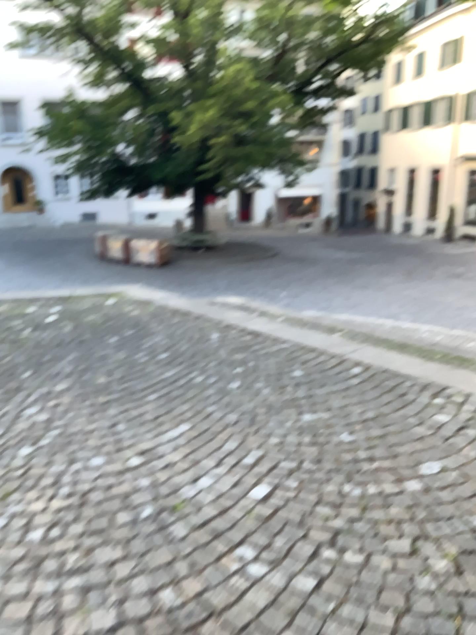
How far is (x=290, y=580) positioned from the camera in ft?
5.63

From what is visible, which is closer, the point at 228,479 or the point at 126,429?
the point at 228,479

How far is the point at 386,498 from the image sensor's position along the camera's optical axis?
2160 mm

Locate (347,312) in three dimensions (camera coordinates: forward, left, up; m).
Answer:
(4.60, -0.94, -0.02)

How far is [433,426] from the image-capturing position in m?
2.78

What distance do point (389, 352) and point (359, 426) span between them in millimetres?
1244

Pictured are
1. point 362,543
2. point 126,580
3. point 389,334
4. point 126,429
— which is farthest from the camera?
point 389,334

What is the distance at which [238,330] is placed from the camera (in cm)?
456

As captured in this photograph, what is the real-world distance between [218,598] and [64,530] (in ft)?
2.32

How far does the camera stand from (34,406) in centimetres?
319

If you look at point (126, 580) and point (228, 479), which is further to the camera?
point (228, 479)

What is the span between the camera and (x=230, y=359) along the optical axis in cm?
388

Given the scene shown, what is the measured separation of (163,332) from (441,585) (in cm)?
317

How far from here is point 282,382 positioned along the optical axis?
3445mm

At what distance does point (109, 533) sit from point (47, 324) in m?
3.06

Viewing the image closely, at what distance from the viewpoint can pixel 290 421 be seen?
2887mm

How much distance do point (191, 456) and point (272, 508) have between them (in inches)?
22.8

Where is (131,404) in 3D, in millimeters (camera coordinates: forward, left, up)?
(3182, 627, -557)

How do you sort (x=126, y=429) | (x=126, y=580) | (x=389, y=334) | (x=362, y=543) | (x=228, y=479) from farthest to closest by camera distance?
(x=389, y=334)
(x=126, y=429)
(x=228, y=479)
(x=362, y=543)
(x=126, y=580)

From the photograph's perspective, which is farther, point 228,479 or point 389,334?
point 389,334

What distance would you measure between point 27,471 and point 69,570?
0.81 meters

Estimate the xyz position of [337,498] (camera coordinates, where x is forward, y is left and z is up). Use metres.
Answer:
(2.17, -0.41, -0.76)

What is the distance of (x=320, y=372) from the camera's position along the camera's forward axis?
3.59m
